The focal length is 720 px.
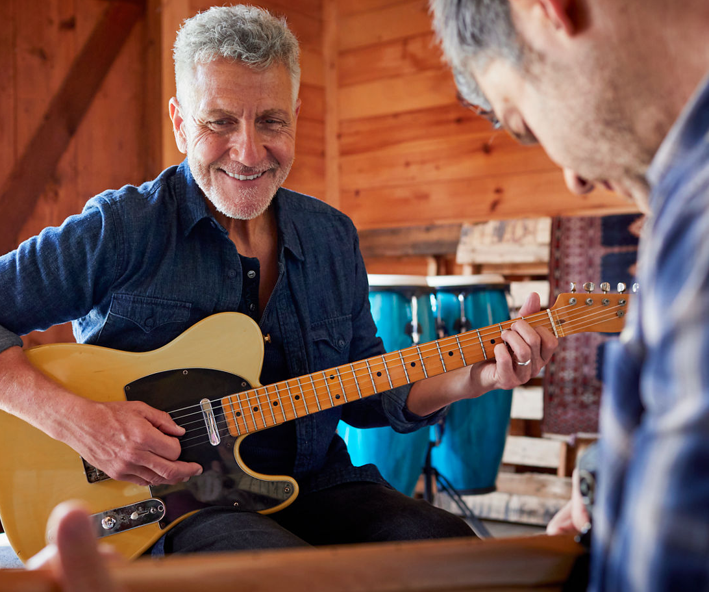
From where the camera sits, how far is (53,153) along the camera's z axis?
2.91m

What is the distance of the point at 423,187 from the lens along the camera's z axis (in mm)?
3538

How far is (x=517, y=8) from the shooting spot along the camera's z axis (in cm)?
63

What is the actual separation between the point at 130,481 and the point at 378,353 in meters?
0.56

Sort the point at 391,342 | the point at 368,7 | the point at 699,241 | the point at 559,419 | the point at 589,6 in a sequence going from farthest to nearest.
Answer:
the point at 368,7
the point at 559,419
the point at 391,342
the point at 589,6
the point at 699,241

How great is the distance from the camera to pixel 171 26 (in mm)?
3079

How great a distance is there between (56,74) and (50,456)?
2.19 meters

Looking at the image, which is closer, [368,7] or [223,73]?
[223,73]

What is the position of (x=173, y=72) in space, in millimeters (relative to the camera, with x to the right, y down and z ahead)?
(-784, -969, 3096)

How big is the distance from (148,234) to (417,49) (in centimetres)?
252

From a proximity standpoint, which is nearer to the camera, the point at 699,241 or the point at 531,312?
the point at 699,241

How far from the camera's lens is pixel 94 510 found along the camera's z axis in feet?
4.01

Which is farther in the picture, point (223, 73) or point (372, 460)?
point (372, 460)

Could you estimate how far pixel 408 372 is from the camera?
135 centimetres

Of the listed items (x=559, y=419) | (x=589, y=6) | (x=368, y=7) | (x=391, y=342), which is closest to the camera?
(x=589, y=6)

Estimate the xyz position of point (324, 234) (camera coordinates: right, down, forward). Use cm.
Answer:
(-6, -13, 155)

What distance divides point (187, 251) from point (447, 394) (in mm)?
575

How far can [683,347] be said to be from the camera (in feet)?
1.40

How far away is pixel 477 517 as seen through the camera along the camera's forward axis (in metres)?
3.04

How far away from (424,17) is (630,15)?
10.2ft

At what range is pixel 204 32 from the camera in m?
1.38

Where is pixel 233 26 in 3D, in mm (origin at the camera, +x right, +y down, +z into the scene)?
(-232, -515, 1366)

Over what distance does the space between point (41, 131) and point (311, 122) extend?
52.9 inches
